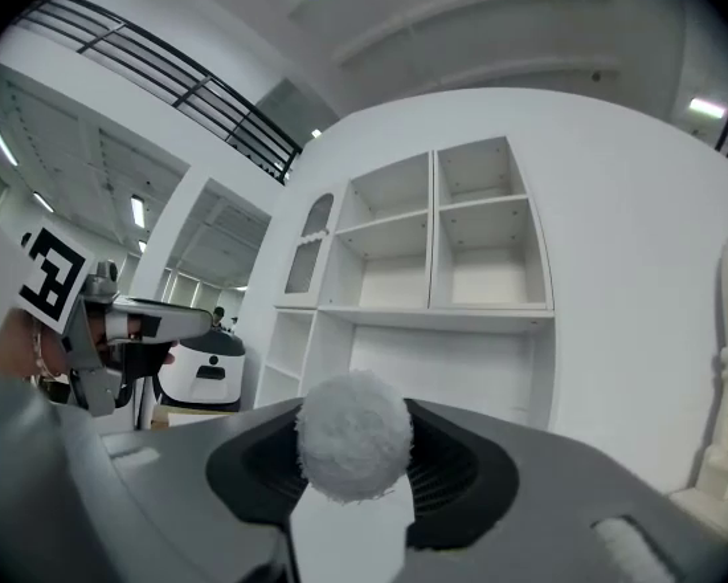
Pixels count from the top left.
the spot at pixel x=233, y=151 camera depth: 156.2 cm
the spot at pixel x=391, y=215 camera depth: 97.9 cm
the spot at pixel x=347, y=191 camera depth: 85.9 cm
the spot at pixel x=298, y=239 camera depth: 92.2 cm
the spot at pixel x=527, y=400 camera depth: 44.1 cm
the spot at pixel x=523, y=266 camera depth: 57.3 cm
